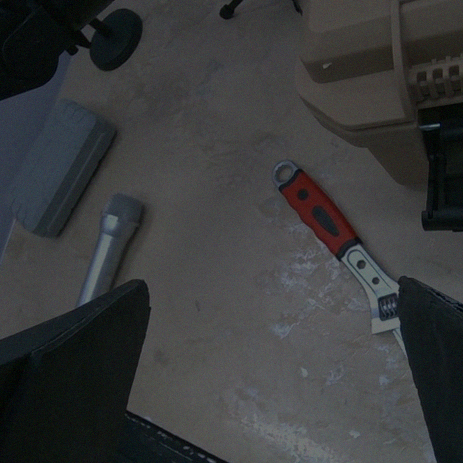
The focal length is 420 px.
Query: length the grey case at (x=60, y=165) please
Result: 19.7 cm, roughly.
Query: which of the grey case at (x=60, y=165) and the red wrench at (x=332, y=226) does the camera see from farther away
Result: The grey case, by depth.
